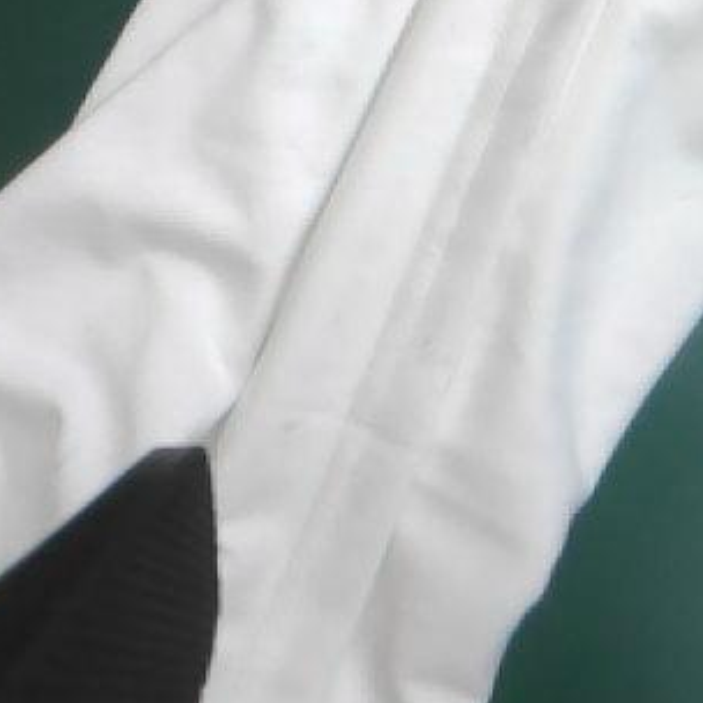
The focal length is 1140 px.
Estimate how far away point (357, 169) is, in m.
0.295
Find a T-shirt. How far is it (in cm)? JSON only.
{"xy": [419, 190], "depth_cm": 29.3}
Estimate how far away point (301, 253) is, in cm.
29.6
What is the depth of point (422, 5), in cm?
30.4
